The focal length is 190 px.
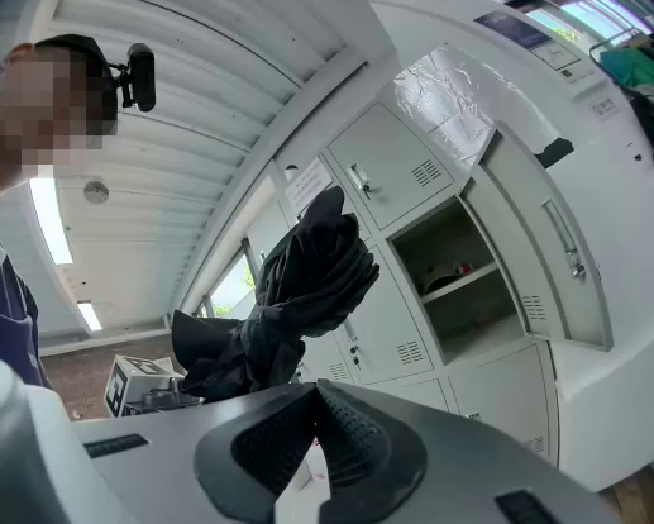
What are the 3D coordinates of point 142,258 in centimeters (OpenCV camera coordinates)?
(-252.2, -11.7, 198.8)

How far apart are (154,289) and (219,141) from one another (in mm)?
2927

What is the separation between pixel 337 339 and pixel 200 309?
387.5 centimetres

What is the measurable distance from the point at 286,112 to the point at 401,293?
165.3cm

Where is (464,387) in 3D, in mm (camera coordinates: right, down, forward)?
(399, 344, 407)

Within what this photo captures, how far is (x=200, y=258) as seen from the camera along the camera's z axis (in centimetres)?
238.9

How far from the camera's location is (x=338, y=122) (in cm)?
119.6

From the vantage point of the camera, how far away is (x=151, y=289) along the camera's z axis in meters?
2.62

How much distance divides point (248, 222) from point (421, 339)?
2048mm

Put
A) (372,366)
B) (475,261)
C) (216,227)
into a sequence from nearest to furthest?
(372,366), (475,261), (216,227)

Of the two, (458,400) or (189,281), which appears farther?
(189,281)

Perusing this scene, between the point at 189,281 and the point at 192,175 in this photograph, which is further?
the point at 189,281

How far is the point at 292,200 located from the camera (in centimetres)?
81.5

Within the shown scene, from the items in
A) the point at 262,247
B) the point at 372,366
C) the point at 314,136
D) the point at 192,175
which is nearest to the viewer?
the point at 372,366

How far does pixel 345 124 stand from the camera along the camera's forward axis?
2.194 ft

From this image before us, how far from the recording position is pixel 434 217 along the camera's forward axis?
55.9 centimetres

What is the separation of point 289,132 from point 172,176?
1.15 m

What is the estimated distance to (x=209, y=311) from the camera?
3.10 meters

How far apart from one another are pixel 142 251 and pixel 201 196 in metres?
1.17

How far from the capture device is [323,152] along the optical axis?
0.73 metres

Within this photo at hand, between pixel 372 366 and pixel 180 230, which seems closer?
pixel 372 366

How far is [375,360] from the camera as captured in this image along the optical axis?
0.57 meters

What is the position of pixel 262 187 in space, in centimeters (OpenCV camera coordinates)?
(-59.9, -70.9, 171.3)
